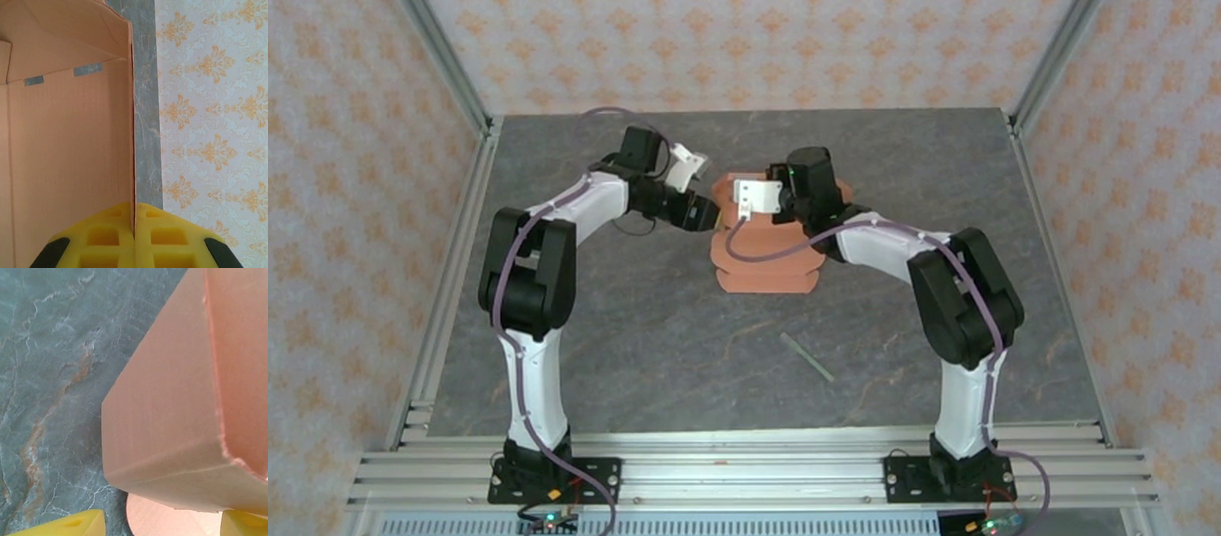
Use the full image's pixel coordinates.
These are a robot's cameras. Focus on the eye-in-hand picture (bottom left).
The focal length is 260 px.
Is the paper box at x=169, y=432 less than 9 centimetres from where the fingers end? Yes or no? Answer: yes
